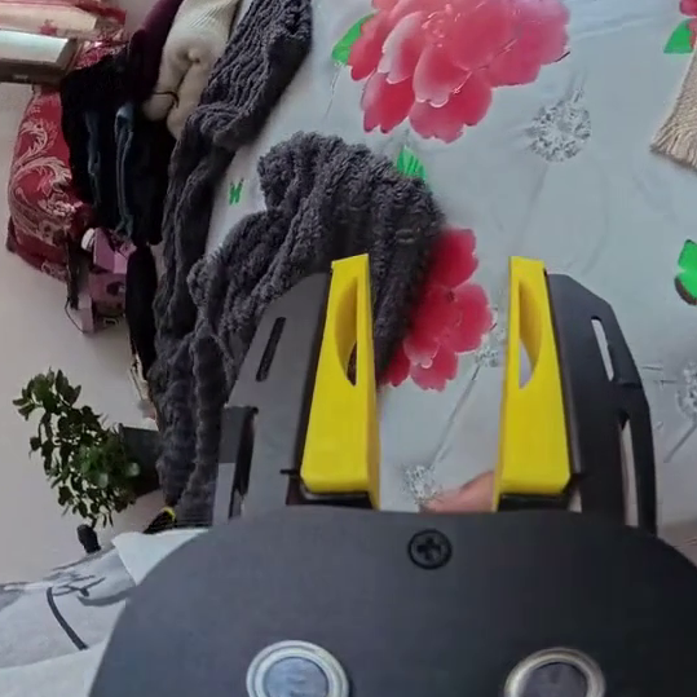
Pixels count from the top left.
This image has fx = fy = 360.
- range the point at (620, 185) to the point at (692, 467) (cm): 14.8
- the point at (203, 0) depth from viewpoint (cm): 48.9
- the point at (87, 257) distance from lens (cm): 123.1
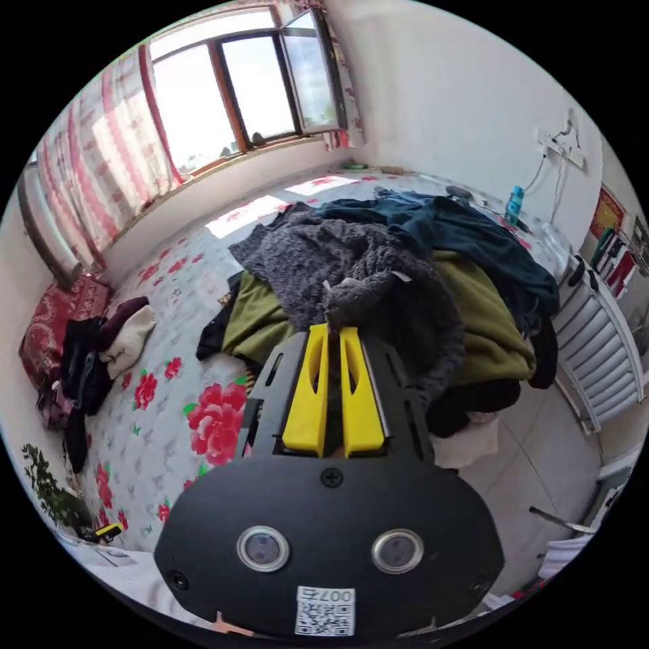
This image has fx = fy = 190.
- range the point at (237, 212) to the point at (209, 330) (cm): 124.1
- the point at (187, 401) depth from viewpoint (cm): 48.7
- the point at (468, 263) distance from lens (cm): 34.6
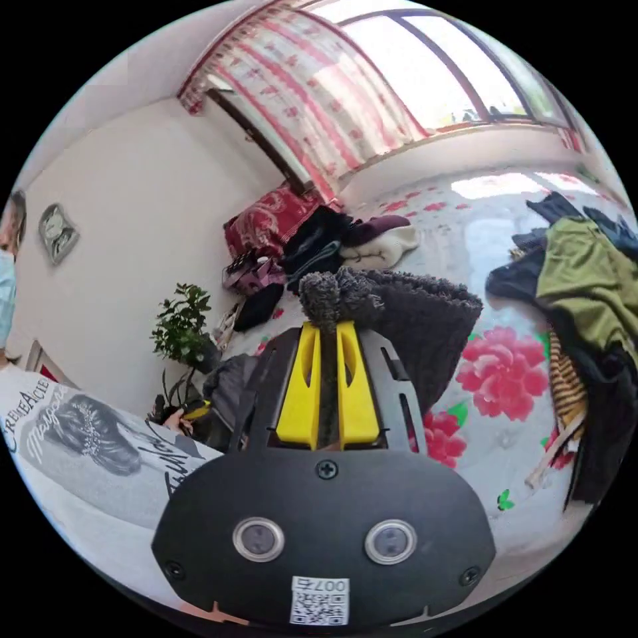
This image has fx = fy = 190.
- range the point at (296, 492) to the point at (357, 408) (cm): 3.7
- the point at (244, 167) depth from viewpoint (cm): 169.1
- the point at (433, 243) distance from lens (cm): 67.7
